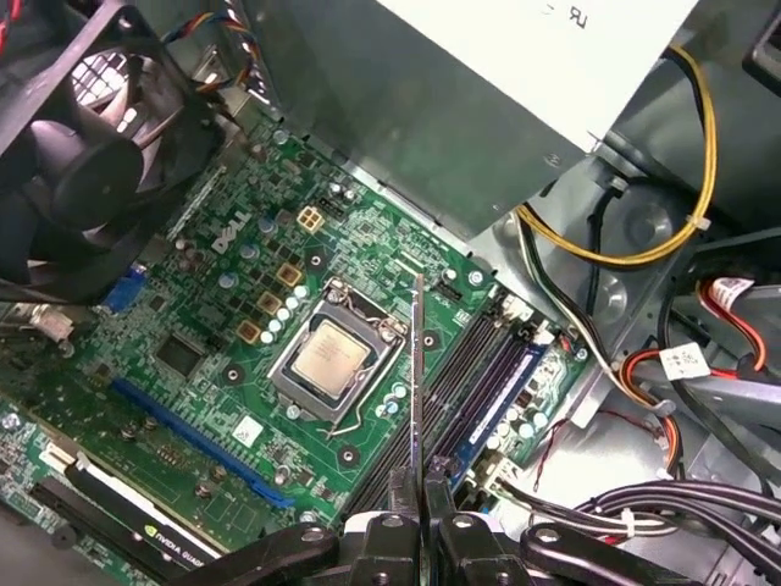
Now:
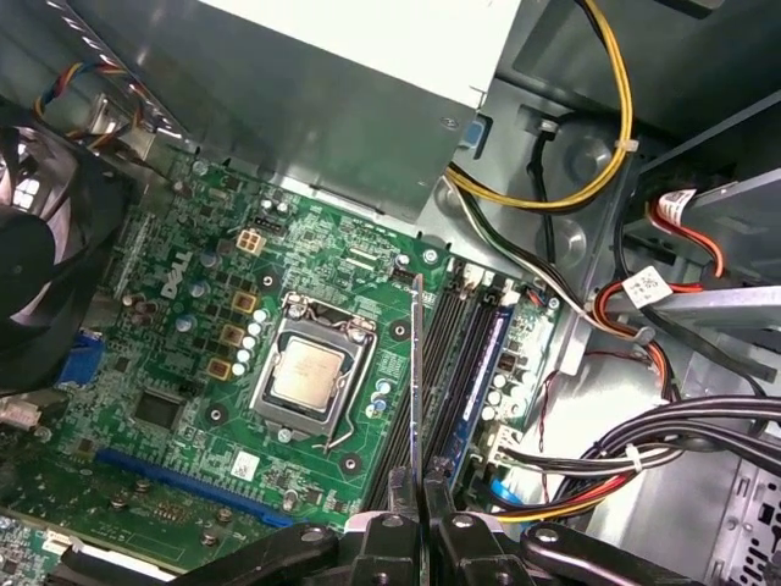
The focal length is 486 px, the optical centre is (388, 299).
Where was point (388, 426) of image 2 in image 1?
[393, 430]
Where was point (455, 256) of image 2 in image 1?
[499, 284]
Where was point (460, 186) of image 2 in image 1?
[523, 218]
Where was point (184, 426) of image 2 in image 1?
[200, 378]
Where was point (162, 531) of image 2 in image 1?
[163, 472]
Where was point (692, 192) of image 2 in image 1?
[749, 283]
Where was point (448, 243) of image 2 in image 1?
[495, 270]
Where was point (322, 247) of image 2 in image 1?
[376, 242]
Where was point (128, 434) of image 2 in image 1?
[146, 370]
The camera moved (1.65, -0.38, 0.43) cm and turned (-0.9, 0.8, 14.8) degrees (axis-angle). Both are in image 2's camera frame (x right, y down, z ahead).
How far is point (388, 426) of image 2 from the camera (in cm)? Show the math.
Same point in image 1: (393, 430)
Lens distortion: small
Corrected for the turn = (393, 430) rotated by (0.9, -0.8, -14.8) degrees = (418, 417)
Parallax in x = 418 - 388 = 30 px
Pixels from centre = 418 - 388 = 30 px
Depth = (focal length × move right - pixels from centre × move ahead) / parallax = (486 × 1.65 - 30 × 0.43) / 30 = (801.9 - 12.9) / 30 = 789 / 30 = 26.3 cm
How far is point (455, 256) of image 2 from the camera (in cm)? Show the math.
Same point in image 1: (499, 284)
Lens distortion: small
Corrected for the turn = (499, 284) rotated by (0.9, -0.8, -14.8) degrees = (484, 250)
Parallax in x = 484 - 455 = 29 px
Pixels from centre = 484 - 388 = 96 px
Depth = (focal length × move right - pixels from centre × move ahead) / parallax = (486 × 1.65 - 96 × 0.43) / 29 = (801.9 - 41.28) / 29 = 760.62 / 29 = 26.2 cm
